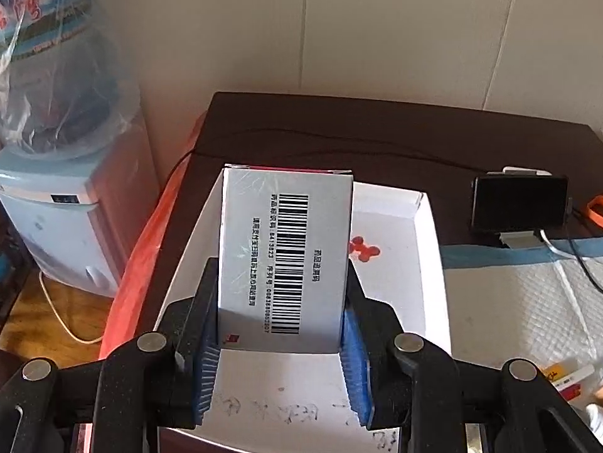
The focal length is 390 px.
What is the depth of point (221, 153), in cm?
55.2
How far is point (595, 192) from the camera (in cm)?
49.3
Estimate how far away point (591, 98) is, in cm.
65.4
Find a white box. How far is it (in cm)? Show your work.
Location: (283, 237)
Endpoints: (220, 256), (347, 264)
Span in the image = sqrt((347 - 220)^2 + (264 - 256)^2) = 127 px
Real span ≈ 3.1 cm
Depth = focal length * real span / span in the image = 390 * 3.1 / 127 = 9.5 cm
